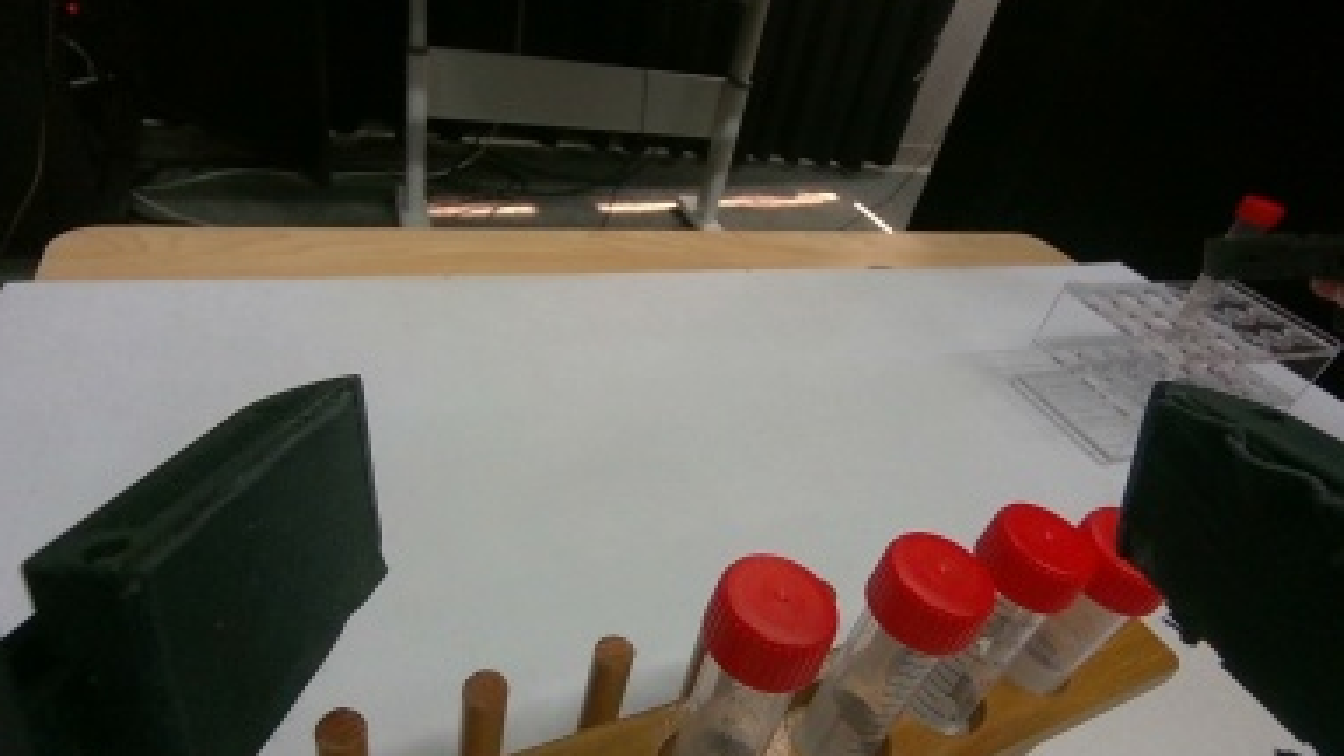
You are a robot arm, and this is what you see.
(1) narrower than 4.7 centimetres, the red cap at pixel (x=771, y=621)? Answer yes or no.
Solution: Yes
